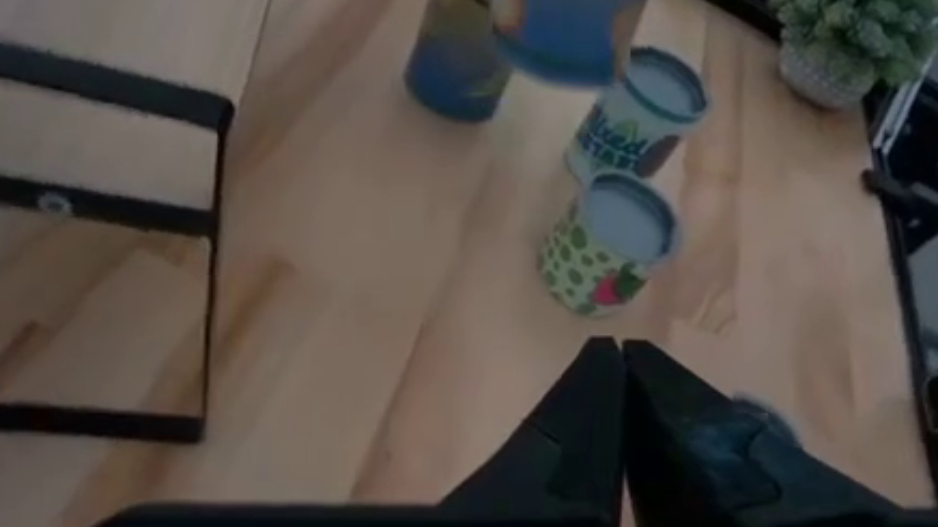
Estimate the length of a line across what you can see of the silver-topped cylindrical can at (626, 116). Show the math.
True span: about 5.8 cm
Opposite edges: (600, 97), (672, 151)
Span in pixels = sqrt((672 - 600)^2 + (151 - 97)^2) = 90 px
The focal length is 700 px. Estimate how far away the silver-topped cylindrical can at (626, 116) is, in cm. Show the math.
Distance from the camera = focal length * true span / span in pixels = 700 * 5.8 / 90 = 45.1 cm
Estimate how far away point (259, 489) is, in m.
0.28
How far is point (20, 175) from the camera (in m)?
0.16
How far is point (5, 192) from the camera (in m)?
0.16
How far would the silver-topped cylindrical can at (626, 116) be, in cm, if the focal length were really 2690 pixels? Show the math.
Distance from the camera = focal length * true span / span in pixels = 2690 * 5.8 / 90 = 173.4 cm
